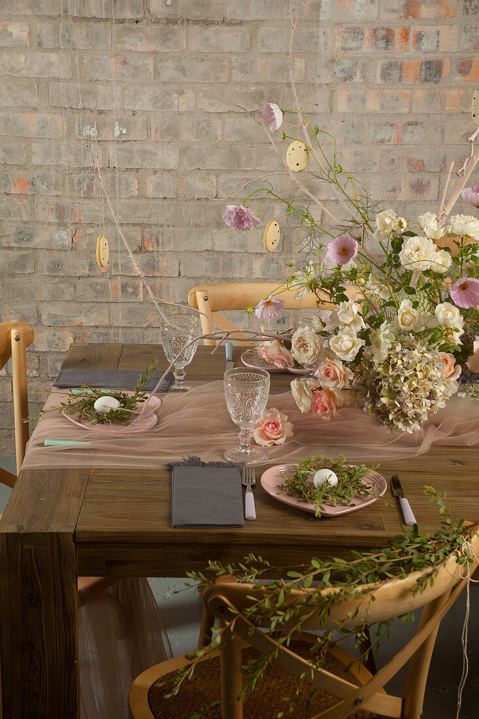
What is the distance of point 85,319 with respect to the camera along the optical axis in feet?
9.11

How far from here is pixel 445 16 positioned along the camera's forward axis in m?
2.49

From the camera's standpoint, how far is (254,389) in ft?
4.03

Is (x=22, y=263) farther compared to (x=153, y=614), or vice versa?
(x=22, y=263)

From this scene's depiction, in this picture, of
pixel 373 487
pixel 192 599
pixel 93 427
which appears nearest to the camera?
pixel 373 487

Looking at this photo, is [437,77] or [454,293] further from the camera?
[437,77]

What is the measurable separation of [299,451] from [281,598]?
0.62m

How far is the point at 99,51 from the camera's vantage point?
2510mm

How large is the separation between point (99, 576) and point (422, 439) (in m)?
0.71

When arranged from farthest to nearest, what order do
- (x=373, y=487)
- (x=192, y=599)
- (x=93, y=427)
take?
(x=192, y=599), (x=93, y=427), (x=373, y=487)

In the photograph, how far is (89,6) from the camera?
2.47 meters

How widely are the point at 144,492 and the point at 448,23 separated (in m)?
2.20

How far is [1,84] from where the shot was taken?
2518mm

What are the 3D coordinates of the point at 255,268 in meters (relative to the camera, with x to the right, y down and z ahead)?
(0.06, -0.37, 2.75)

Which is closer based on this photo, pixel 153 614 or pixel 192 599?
pixel 153 614

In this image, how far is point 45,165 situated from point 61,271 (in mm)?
412

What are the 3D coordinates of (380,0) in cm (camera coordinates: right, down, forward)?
(52, -132, 248)

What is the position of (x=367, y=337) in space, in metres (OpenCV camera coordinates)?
(0.25, -0.04, 1.29)

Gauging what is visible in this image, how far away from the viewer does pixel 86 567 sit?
1034mm

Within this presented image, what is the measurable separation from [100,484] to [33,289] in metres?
1.74

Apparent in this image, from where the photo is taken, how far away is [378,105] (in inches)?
102

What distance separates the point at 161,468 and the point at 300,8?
1953 millimetres

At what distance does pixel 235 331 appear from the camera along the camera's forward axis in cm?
125
